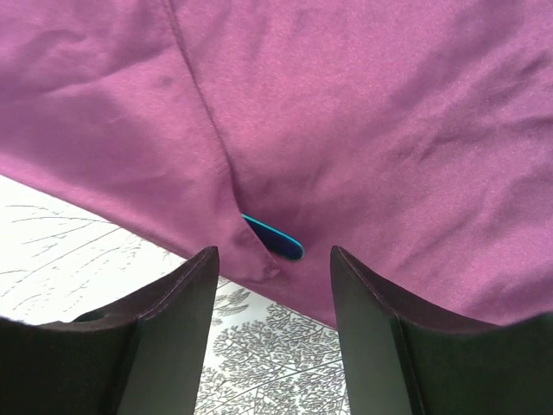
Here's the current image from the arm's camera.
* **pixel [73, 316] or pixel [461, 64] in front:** pixel [461, 64]
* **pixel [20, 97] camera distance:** 172 millimeters
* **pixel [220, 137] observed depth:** 172 millimeters
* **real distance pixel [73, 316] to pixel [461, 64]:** 249 millimeters
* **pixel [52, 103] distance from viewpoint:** 172 millimeters
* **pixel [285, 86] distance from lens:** 166 millimeters
